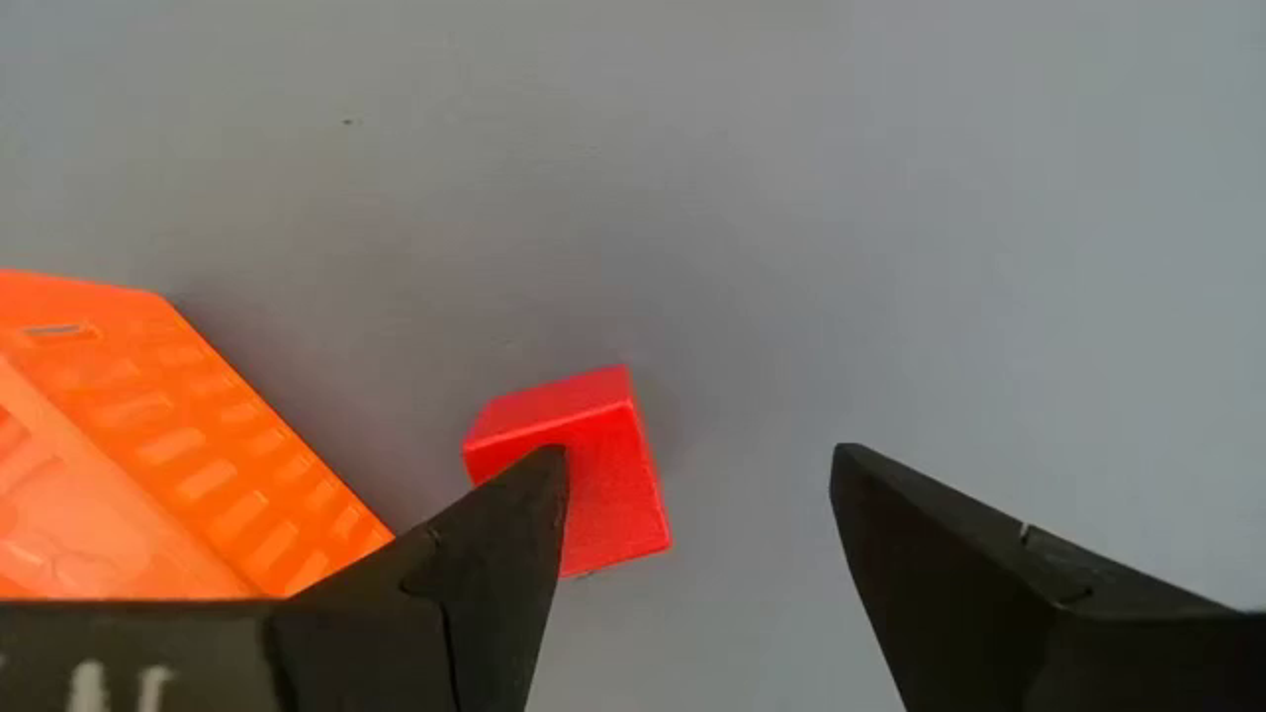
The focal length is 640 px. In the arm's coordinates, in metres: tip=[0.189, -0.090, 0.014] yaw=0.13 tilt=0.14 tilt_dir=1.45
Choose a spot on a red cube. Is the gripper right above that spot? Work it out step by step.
Red cube: pixel (576, 471)
Spot straight below the gripper: (681, 426)
Offset right in the picture ≈ -0.020 m
Offset up in the picture ≈ 0.002 m
Picture right, in the arm's axes = (cos(yaw), sin(yaw)) = (cos(0.13), sin(0.13)) = (0.992, 0.130)
Picture up, in the arm's axes = (-sin(yaw), cos(yaw)) = (-0.130, 0.992)
Move = offset right × picture right + offset up × picture up = -0.020 × (0.992, 0.130) + 0.002 × (-0.130, 0.992) = (-0.020, -0.001) m
Goal = tip + move = (0.189, -0.090) + (-0.020, -0.001) = (0.169, -0.091) m
Distance to move = √((-0.020)² + (-0.001)²) = 0.02002 m
Lined up (within 0.02 m)? 0.02002 ≥ 0.02, so no
